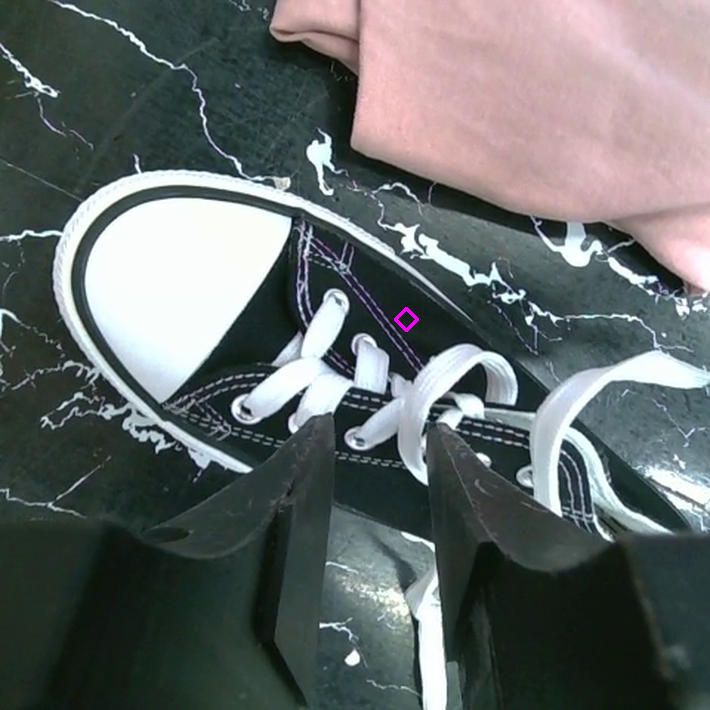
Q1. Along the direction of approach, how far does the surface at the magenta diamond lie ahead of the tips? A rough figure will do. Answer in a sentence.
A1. Along where the gripper points, the separation between its tips and the surface at the magenta diamond is 5 cm.

